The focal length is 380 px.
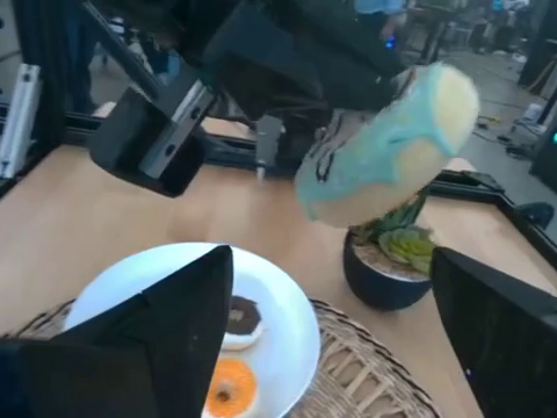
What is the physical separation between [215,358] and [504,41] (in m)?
5.260

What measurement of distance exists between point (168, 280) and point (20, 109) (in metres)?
0.537

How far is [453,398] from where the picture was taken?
31.7 centimetres

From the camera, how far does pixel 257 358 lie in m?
0.307

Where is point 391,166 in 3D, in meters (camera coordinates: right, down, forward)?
(0.040, -0.015, 0.132)

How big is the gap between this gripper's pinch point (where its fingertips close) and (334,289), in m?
0.308

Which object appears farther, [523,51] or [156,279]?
[523,51]

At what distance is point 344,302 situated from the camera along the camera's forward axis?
39.3 centimetres

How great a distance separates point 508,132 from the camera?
4.064 metres

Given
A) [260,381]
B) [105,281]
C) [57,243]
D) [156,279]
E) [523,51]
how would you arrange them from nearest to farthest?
[260,381] → [105,281] → [156,279] → [57,243] → [523,51]

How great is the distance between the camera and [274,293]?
357 millimetres

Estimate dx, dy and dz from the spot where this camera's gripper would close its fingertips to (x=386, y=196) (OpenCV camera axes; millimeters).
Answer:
(25, -23, 30)

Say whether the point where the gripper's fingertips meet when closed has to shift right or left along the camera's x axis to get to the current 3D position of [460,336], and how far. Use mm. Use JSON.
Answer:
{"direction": "right", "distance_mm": 28}

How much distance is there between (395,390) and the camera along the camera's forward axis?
0.310 m

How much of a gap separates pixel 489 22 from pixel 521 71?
677mm

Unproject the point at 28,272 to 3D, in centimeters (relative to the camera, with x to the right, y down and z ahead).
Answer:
(-23.2, 5.9, 35.8)

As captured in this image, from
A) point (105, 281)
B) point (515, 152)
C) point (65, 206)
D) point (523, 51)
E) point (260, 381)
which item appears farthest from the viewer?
point (523, 51)

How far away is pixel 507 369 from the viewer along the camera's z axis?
7.2cm

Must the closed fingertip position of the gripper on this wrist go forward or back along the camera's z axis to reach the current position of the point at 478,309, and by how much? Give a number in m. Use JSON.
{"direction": "back", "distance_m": 0.028}

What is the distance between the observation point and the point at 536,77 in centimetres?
400.6

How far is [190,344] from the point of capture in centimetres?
8.1

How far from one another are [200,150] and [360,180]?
97 millimetres

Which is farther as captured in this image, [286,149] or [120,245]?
[286,149]

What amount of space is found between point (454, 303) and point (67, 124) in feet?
2.025

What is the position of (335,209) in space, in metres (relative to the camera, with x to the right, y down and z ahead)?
(0.024, 0.000, 0.155)

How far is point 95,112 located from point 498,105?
15.537ft
